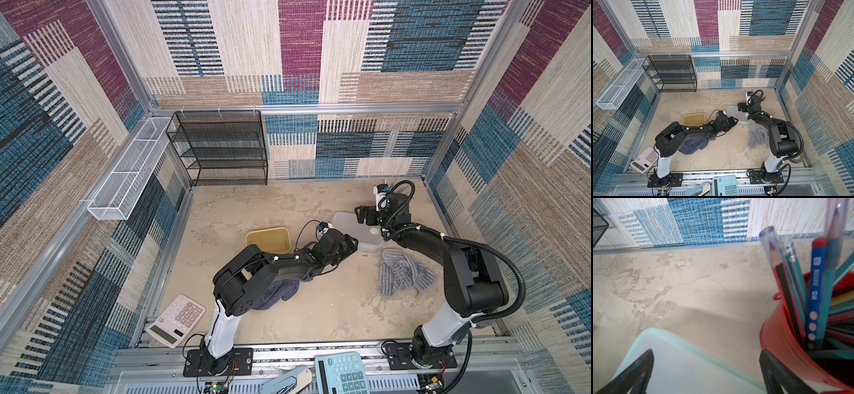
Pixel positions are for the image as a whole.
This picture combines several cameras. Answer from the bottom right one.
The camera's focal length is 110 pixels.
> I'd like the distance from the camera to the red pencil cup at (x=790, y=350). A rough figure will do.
approximately 99 mm
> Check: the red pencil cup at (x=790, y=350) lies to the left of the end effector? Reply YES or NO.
NO
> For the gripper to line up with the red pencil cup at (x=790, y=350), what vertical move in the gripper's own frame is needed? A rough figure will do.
2 mm up
